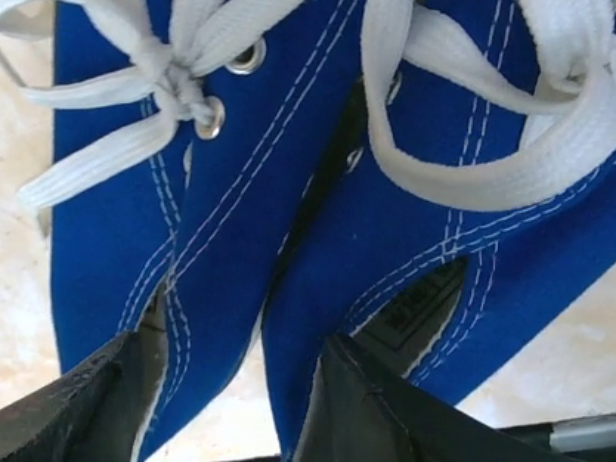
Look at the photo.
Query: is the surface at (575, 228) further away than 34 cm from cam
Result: No.
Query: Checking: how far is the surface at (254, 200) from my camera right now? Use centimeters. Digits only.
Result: 14.3
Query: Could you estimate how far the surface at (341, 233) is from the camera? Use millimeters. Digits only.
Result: 141
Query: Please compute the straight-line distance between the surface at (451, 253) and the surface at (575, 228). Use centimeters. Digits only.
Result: 2.8
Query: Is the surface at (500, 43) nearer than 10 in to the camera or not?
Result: Yes.
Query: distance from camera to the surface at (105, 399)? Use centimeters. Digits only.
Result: 10.6
